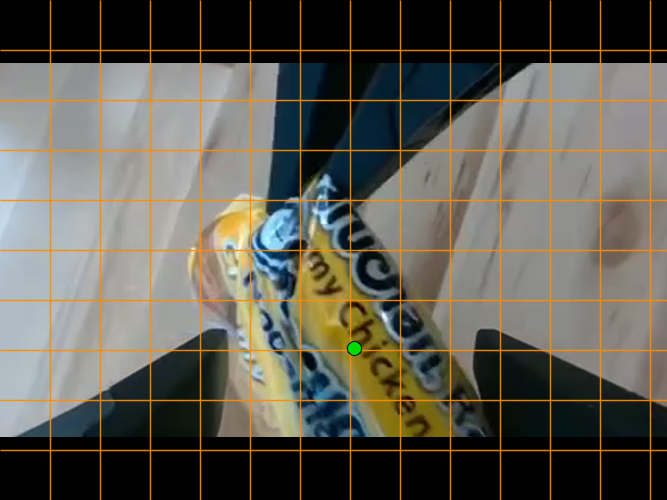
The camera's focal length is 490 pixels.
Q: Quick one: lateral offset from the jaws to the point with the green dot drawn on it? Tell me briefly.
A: Approximately 2 millimetres to the left.
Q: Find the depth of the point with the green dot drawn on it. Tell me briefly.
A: 93 millimetres from the camera.
